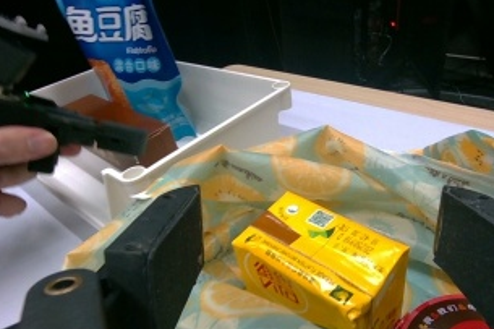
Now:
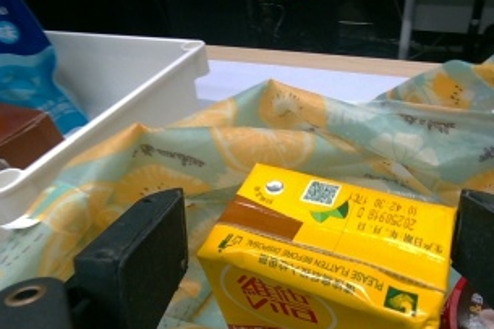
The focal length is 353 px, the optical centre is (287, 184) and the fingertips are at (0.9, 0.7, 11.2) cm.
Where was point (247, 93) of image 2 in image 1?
[307, 133]
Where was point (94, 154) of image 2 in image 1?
[190, 161]
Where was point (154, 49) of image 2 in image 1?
[252, 84]
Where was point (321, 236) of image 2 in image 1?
[308, 246]
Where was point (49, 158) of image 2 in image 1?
[163, 161]
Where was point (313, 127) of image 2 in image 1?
[356, 166]
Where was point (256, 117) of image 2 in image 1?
[312, 152]
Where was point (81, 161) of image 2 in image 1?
[182, 164]
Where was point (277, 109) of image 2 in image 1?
[328, 149]
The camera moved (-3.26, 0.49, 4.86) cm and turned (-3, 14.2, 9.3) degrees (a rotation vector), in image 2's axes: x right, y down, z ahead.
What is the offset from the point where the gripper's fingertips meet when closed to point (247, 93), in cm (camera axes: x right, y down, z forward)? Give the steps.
In image 1: (307, 133)
Lens distortion: small
Corrected for the turn = (307, 133) rotated by (3, -14.2, -9.3) degrees = (208, 117)
Shift in x = 208 - 247 = -39 px
Pixels from centre = 208 - 287 = -79 px
Depth = (focal length * move right - pixels from centre * move ahead) / shift = (353 * (-3.26) - (-79) * 4.86) / (-39) = (-1150.78 - (-383.94)) / (-39) = -766.84 / (-39) = 19.7 cm
Right of the camera = (x - centre x) * depth / focal length = (247 - 287) * 19.7 / 353 = -2.2 cm
Down from the camera = (y - centre y) * depth / focal length = (93 - 184) * 19.7 / 353 = -5.1 cm
From the fingertips = (right, down, depth) - fingertips = (-2.2, -5.1, 19.7) - (0.9, 0.7, 11.2) = (-3.1, -5.8, 8.5) cm
Is that point where the fingertips would close? no
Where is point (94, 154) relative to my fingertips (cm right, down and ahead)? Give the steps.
In image 1: (190, 161)
Lens distortion: small
Corrected for the turn = (190, 161) rotated by (3, -14.2, -9.3) degrees = (82, 164)
Shift in x = 82 - 94 = -12 px
Pixels from centre = 82 - 287 = -205 px
Depth = (focal length * move right - pixels from centre * move ahead) / shift = (353 * (-3.26) - (-205) * 4.86) / (-12) = (-1150.78 - (-996.3)) / (-12) = -154.48 / (-12) = 12.9 cm
Right of the camera = (x - centre x) * depth / focal length = (94 - 287) * 12.9 / 353 = -7.1 cm
Down from the camera = (y - centre y) * depth / focal length = (154 - 184) * 12.9 / 353 = -1.1 cm
From the fingertips = (right, down, depth) - fingertips = (-7.1, -1.1, 12.9) - (0.9, 0.7, 11.2) = (-8.0, -1.8, 1.7) cm
Is that point where the fingertips would close? no
